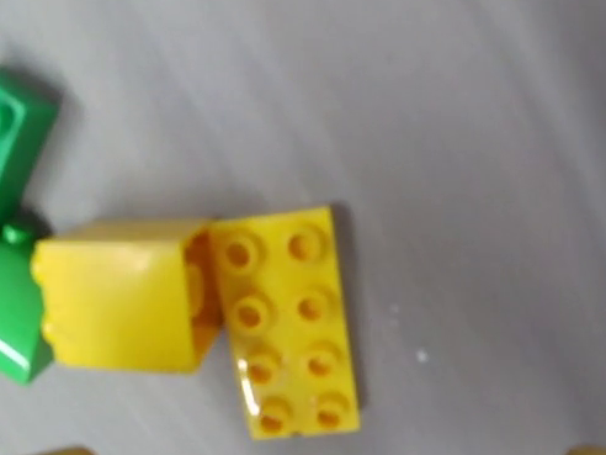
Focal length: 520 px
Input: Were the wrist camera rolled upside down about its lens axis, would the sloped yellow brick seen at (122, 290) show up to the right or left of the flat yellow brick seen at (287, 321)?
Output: right
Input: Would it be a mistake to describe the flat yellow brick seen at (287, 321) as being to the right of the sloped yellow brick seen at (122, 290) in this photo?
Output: no
